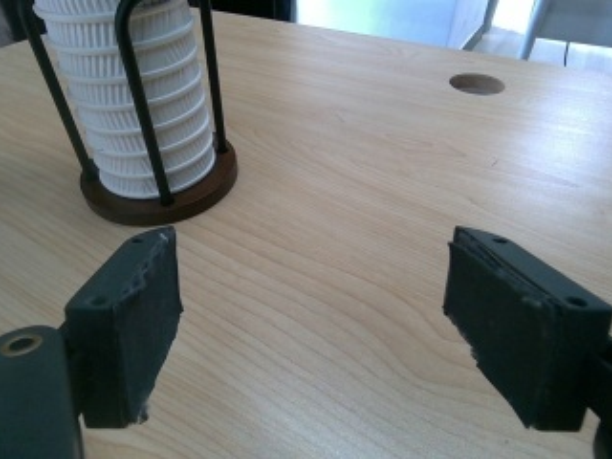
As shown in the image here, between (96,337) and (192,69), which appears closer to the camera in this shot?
(96,337)

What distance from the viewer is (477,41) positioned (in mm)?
2177

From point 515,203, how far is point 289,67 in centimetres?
26.9

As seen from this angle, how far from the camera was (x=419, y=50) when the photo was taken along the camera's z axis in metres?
0.466

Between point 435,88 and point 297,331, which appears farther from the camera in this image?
point 435,88

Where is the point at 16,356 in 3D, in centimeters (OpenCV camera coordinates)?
(-4.3, 1.9, 5.8)

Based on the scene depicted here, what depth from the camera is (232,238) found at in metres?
0.243

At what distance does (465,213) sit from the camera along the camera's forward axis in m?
0.263

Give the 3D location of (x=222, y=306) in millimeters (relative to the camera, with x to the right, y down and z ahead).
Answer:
(-42, 39, 207)

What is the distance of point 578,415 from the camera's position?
0.251 feet

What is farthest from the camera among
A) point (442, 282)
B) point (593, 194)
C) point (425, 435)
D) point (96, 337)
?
point (593, 194)

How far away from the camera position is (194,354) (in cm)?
18.6

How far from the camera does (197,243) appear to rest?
0.239 m

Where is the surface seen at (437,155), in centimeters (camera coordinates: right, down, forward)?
(9.5, -5.4, 31.1)

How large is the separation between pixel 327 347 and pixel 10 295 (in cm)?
17.0

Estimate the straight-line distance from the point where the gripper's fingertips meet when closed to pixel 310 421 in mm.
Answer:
87

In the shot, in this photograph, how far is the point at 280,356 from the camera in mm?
187

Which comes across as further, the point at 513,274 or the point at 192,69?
the point at 192,69

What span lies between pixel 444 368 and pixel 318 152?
7.17 inches

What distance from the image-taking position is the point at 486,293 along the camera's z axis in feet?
0.289

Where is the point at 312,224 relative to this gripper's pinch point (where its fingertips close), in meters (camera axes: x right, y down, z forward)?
(0.003, -0.011, 0.140)

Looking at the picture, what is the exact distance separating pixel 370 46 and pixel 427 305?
0.364 m

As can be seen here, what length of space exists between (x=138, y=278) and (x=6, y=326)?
171 millimetres

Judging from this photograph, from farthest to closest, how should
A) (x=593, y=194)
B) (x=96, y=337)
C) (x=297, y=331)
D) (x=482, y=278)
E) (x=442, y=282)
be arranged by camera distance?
(x=593, y=194) → (x=442, y=282) → (x=297, y=331) → (x=482, y=278) → (x=96, y=337)

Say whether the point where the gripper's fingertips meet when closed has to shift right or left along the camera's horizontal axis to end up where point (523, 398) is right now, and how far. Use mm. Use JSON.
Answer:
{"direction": "right", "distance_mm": 40}

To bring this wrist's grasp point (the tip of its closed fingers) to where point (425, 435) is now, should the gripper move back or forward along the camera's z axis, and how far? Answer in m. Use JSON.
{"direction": "forward", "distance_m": 0.052}

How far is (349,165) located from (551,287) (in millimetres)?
232
